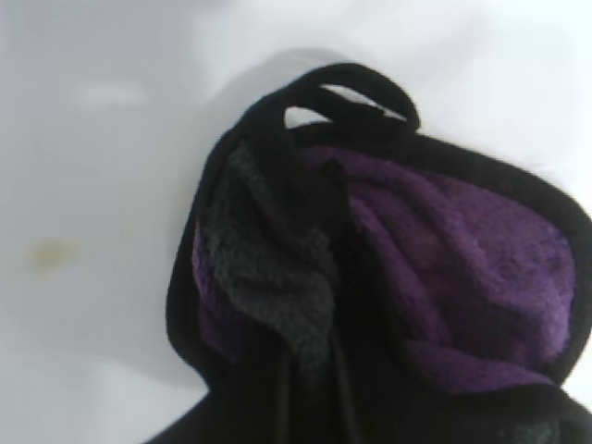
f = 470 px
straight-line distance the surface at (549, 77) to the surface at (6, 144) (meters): 0.136
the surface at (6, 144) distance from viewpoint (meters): 0.125
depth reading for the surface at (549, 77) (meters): 0.111
